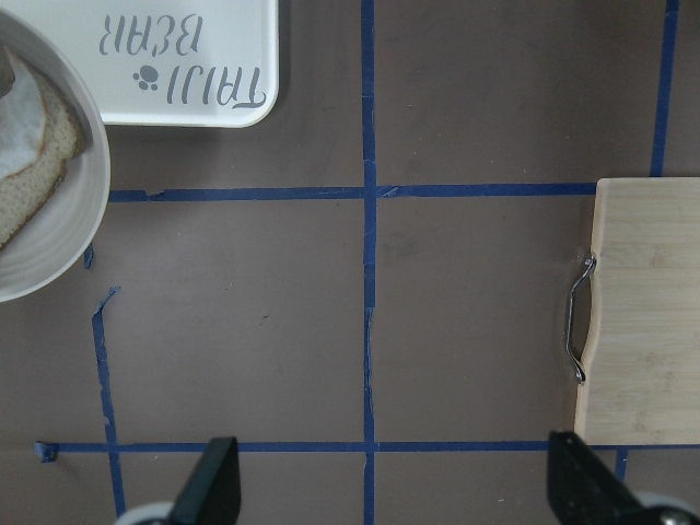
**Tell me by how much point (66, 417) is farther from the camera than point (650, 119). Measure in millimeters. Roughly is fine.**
63 mm

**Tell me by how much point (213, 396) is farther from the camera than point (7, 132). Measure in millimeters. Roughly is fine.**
167 mm

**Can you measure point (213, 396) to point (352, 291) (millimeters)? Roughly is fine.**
164 mm

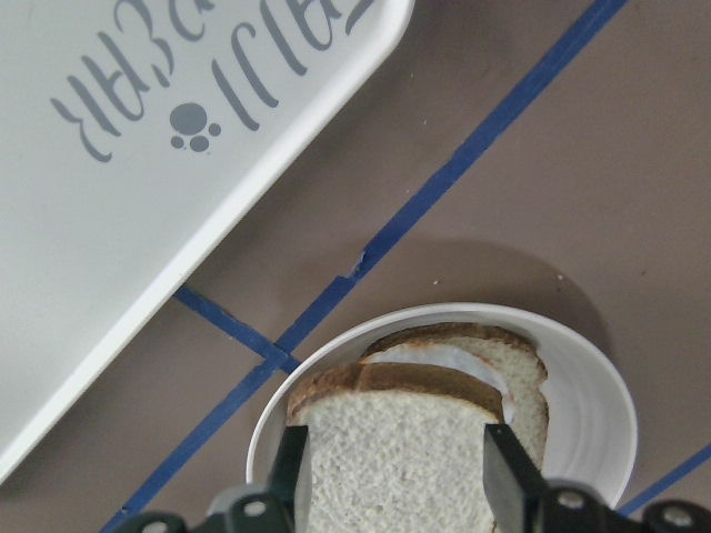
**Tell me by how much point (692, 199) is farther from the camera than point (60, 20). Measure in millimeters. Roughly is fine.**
46 mm

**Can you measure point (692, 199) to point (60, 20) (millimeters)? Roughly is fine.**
278 mm

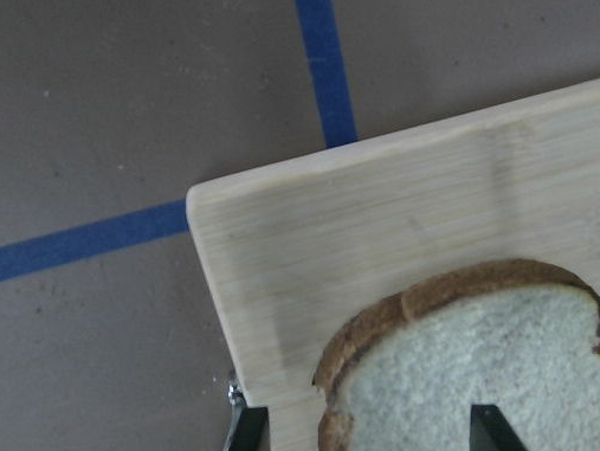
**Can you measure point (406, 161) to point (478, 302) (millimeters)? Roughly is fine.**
47 mm

